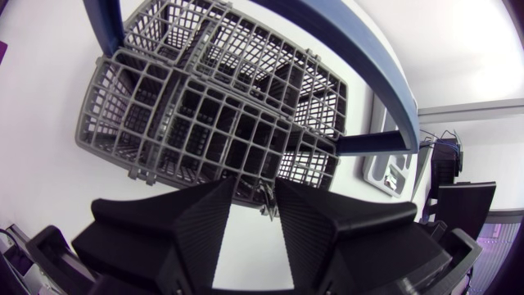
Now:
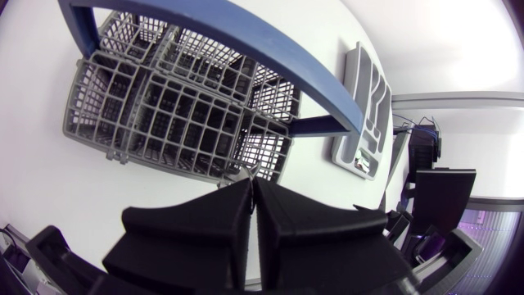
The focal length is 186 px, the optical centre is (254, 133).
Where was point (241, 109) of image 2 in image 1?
[289, 124]
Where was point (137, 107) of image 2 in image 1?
[168, 118]
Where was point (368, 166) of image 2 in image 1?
[396, 183]
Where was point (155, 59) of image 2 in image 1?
[189, 63]
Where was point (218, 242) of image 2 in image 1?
on the gripper
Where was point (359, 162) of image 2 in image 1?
[387, 179]
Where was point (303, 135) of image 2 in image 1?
[351, 154]
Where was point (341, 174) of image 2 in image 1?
[370, 192]
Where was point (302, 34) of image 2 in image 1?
hidden
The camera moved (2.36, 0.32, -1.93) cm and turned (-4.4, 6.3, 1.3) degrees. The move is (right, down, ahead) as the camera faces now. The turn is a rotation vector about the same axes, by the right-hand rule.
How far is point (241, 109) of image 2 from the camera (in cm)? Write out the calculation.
Same point in image 1: (289, 124)
Lens distortion: small
Corrected for the turn = (289, 124) rotated by (4.4, -6.3, -1.3) degrees = (268, 109)
Parallax in x = 268 - 241 = 27 px
Pixels from centre = 268 - 254 = 14 px
Depth = (focal length * move right - pixels from centre * move ahead) / parallax = (186 * 2.36 - 14 * (-1.93)) / 27 = (438.96 - (-27.02)) / 27 = 465.98 / 27 = 17.3 cm
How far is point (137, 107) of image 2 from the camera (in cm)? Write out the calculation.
Same point in image 1: (168, 118)
Lens distortion: too large to triangulate
Estimated depth ~ 12.5 cm
